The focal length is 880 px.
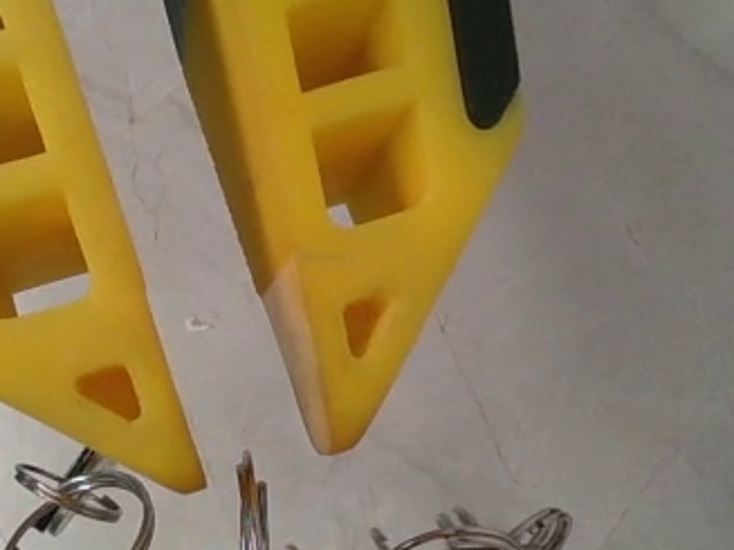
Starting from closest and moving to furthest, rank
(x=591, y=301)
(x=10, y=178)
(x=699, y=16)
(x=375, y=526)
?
(x=10, y=178)
(x=375, y=526)
(x=591, y=301)
(x=699, y=16)

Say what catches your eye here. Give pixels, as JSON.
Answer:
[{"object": "thin ring", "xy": [252, 512]}]

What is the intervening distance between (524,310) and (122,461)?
0.883 feet

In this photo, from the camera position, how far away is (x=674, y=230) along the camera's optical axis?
350 millimetres

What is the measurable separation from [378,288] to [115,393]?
0.027 m

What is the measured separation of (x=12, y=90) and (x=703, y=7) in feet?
1.165

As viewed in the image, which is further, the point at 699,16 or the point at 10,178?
the point at 699,16

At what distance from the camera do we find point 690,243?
0.349 meters

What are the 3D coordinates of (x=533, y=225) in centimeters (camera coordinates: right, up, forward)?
(6.2, 1.9, 34.7)

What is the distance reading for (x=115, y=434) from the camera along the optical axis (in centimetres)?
8.0

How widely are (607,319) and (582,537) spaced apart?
0.079 meters

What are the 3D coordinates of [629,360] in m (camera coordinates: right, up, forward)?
(0.095, -0.031, 0.336)

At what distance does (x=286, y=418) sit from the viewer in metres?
0.322

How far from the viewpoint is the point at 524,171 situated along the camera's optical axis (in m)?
0.353

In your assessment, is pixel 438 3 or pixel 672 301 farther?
pixel 672 301

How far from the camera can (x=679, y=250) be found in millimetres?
348

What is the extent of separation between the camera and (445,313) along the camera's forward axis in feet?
1.104

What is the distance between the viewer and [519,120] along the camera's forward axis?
8.7cm
